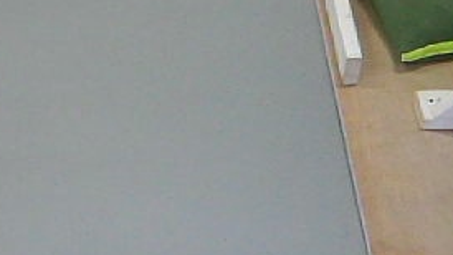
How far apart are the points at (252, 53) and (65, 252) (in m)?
0.633
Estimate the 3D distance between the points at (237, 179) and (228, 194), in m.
0.040
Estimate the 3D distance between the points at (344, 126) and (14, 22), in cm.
78.7
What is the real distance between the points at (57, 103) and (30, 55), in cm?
15.5
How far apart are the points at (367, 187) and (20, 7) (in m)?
0.922
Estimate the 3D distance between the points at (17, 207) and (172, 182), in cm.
30.1
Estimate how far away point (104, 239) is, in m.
1.501
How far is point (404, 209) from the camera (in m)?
1.517
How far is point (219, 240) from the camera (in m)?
1.500
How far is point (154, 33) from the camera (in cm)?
184.5
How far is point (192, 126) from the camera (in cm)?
168.1
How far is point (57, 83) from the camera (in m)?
1.765
